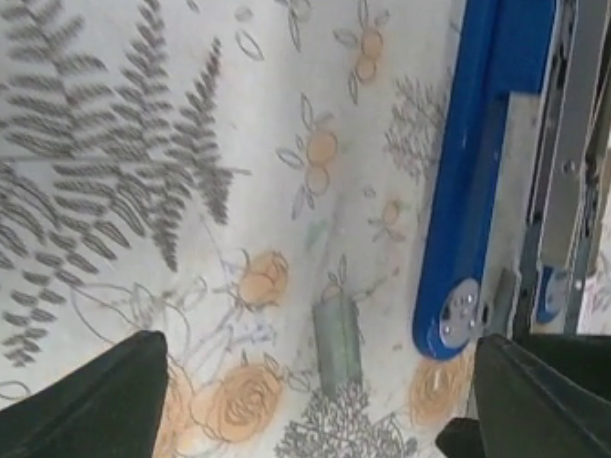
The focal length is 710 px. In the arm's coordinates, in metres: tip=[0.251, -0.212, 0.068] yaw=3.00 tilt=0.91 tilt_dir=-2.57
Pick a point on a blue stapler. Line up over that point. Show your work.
Blue stapler: at (542, 30)
Spot straight below the gripper: (162, 277)
Gap right in the picture ≈ 0.135 m
Gap up in the picture ≈ 0.062 m
Picture right, in the arm's axes = (cos(yaw), sin(yaw)) = (cos(3.00), sin(3.00)) = (-0.990, 0.141)
Picture up, in the arm's axes = (-sin(yaw), cos(yaw)) = (-0.141, -0.990)
Move = gap right × picture right + gap up × picture up = 0.135 × (-0.990, 0.141) + 0.062 × (-0.141, -0.990) = (-0.142, -0.042) m
Goal = tip + move = (0.251, -0.212) + (-0.142, -0.042) = (0.109, -0.254) m
Length of the move = √((-0.142)² + (-0.042)²) = 0.148 m
Already lined up (within 0.02 m)? 0.148 ≥ 0.02, so no
